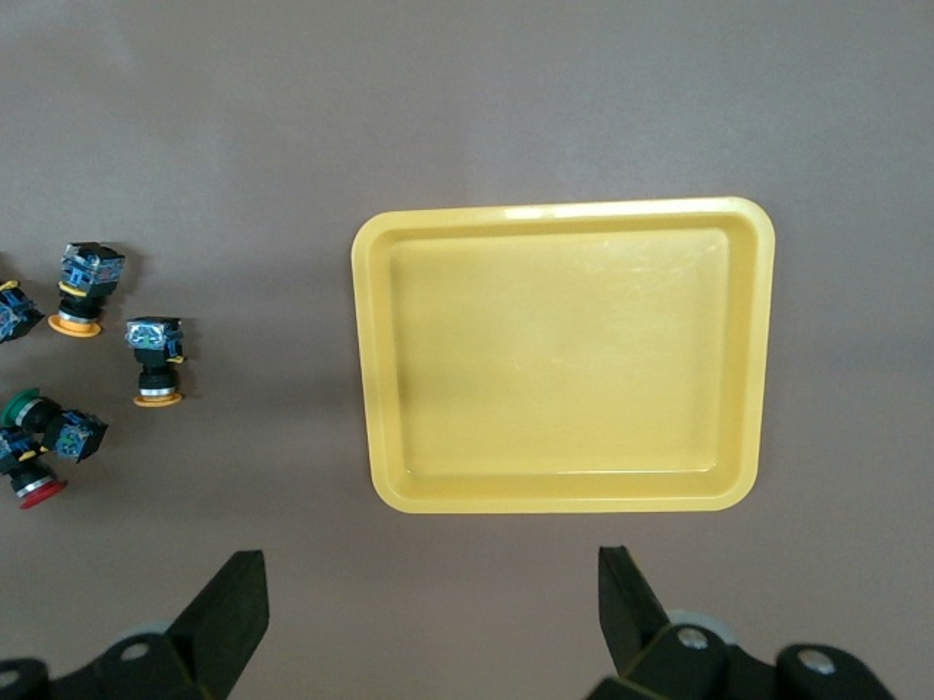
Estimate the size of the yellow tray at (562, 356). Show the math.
Real size ≈ 33.0 cm
Edge pixels: (363, 369), (765, 351)
Size in pixels = √((765 - 363)² + (369 - 351)²) = 402 px
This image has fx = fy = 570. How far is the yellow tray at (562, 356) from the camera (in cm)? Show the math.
Distance = focal length · real size / size in pixels = 570 · 33.0 / 402 = 46.8 cm
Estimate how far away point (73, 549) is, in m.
0.578
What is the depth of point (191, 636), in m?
0.113
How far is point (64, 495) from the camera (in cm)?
56.4
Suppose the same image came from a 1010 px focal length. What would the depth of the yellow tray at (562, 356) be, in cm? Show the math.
Distance = focal length · real size / size in pixels = 1010 · 33.0 / 402 = 82.9 cm
